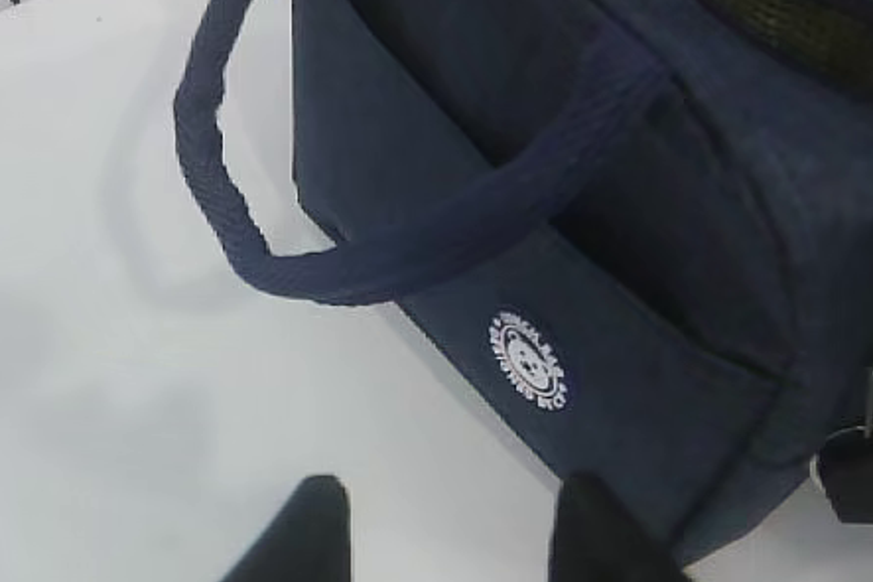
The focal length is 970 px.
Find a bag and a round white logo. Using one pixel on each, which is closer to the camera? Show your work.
Bag: at (661, 121), depth: about 19.1 cm
Round white logo: at (525, 358), depth: about 28.4 cm
Compare the depths: 19.1 < 28.4
Closer: bag
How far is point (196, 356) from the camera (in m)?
0.368
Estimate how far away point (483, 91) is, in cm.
24.1
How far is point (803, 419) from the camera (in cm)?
22.0
